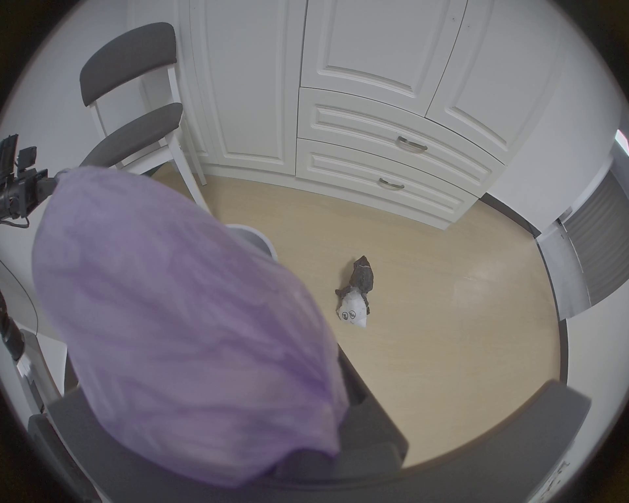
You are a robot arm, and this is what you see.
est. distance the surface at (413, 290) to the surface at (454, 282):
0.25m
the surface at (454, 282) distance to camera:
0.62m
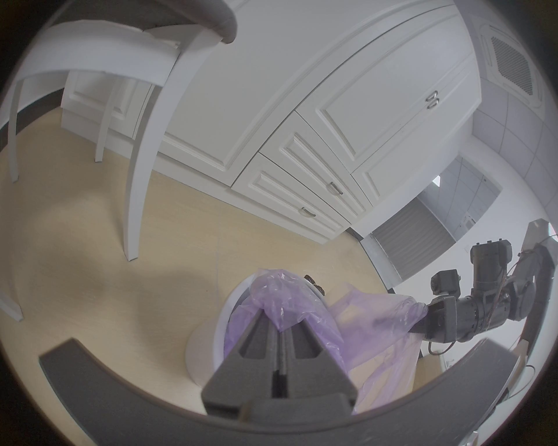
est. distance the surface at (167, 167) to the surface at (259, 119):
0.37m
the surface at (375, 210) distance to camera:
1.90m
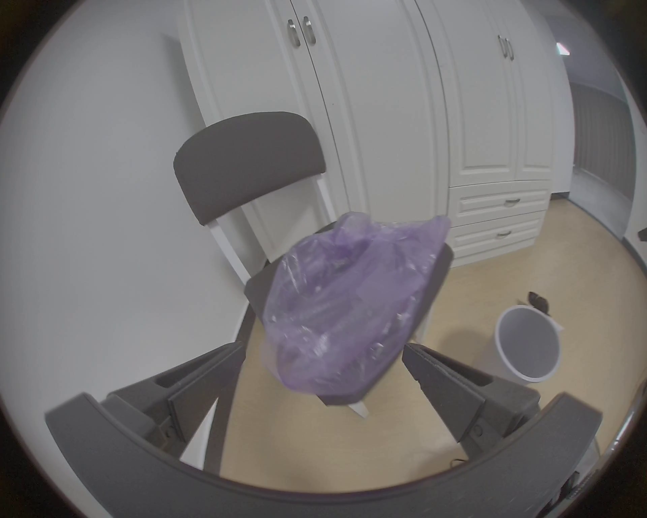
est. distance the surface at (375, 210) to the surface at (338, 252):
0.41m
the surface at (338, 252) distance to camera:
0.29m
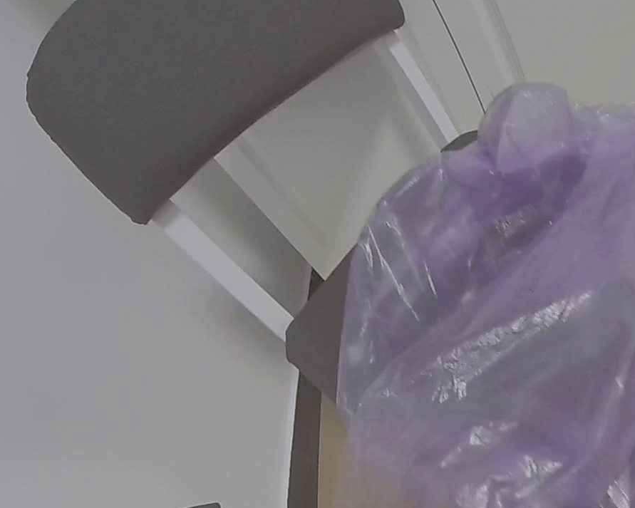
est. distance the surface at (115, 95) to the surface at (112, 189):
0.08m
the surface at (217, 15) distance to camera:
0.32m
